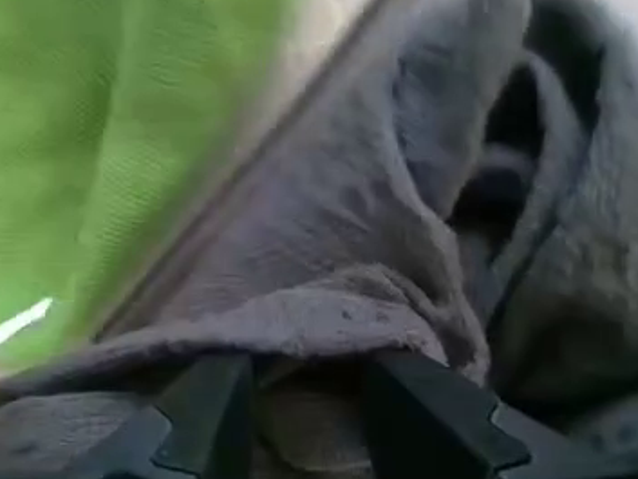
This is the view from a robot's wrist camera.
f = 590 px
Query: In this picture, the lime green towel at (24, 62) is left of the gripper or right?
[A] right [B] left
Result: B
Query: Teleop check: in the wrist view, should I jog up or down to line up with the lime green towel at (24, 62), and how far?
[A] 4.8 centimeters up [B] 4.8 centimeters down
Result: A
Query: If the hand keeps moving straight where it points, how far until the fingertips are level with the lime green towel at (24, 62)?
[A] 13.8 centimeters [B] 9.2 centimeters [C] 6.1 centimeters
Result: B
